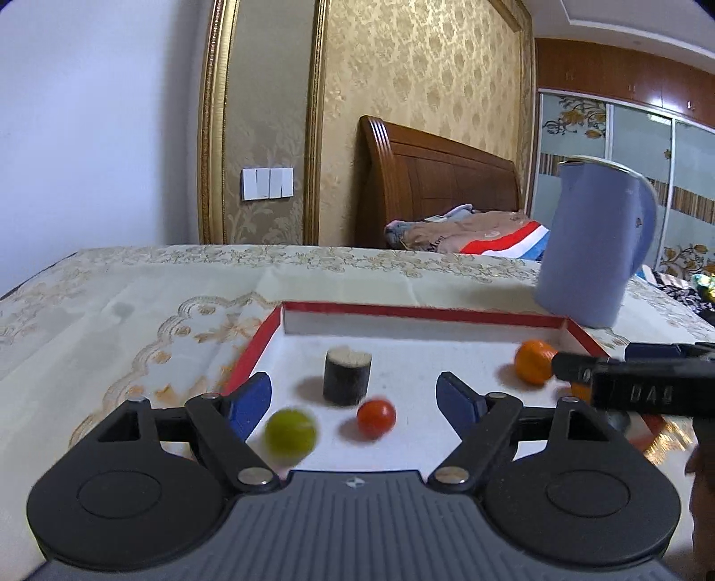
- more distant of the green fruit / the red tomato: red tomato
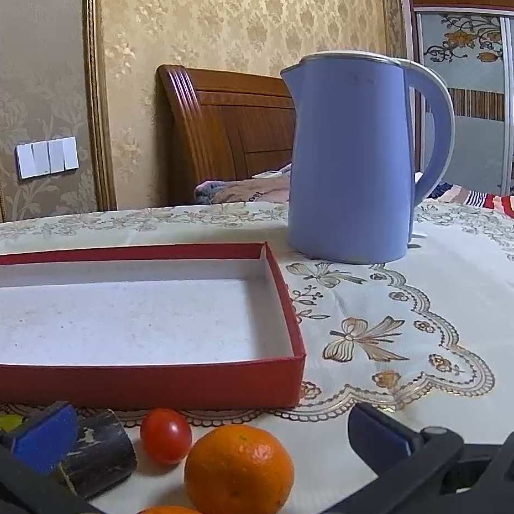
- more distant of the blue kettle / the wooden headboard: wooden headboard
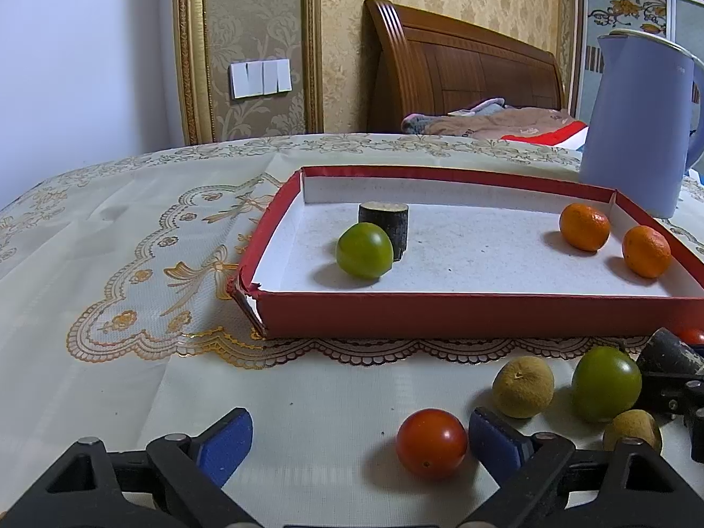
- more distant of the green tomato seen at [363, 249] / the red tomato seen at [432, 442]: green tomato
